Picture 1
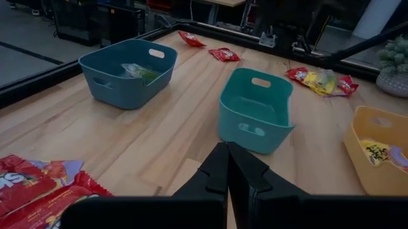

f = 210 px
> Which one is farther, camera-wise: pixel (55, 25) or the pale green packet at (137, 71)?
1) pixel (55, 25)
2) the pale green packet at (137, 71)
1
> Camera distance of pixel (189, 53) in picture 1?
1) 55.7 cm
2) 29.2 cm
1
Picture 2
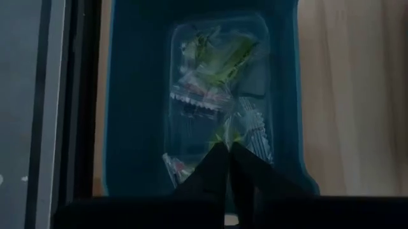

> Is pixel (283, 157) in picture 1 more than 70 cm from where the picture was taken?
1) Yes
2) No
2
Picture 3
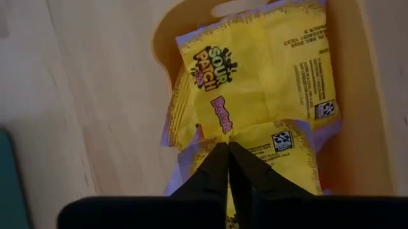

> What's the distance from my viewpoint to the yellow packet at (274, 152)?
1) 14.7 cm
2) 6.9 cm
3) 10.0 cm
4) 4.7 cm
3
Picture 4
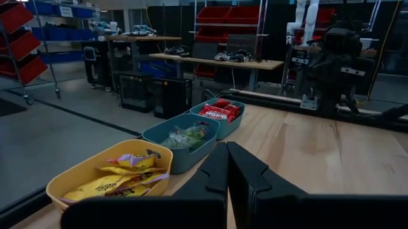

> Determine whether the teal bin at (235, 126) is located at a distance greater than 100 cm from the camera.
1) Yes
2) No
2
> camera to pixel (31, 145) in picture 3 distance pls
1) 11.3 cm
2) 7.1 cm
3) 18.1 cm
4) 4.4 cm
3
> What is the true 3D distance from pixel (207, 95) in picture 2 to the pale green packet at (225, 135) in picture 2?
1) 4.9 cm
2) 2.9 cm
2
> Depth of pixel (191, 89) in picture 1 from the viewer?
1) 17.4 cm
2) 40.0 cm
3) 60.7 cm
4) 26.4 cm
2
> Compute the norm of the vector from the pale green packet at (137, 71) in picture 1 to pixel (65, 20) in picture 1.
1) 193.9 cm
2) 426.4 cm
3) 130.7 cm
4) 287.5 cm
4
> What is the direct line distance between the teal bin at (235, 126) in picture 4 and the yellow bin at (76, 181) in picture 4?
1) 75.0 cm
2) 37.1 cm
2
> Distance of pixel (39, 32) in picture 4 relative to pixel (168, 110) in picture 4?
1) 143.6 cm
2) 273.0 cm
2
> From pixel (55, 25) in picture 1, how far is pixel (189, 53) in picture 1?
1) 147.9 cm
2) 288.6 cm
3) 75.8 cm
2
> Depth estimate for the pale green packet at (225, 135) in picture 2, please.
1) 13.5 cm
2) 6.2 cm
1
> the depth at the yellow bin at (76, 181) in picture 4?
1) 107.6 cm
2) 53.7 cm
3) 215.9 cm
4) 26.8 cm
4
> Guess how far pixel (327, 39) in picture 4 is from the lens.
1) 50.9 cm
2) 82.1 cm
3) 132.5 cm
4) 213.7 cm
1
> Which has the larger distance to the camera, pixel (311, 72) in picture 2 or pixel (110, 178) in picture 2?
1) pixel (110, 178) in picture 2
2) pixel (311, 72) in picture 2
2
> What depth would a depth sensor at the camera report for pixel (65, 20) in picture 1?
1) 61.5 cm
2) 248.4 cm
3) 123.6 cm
2
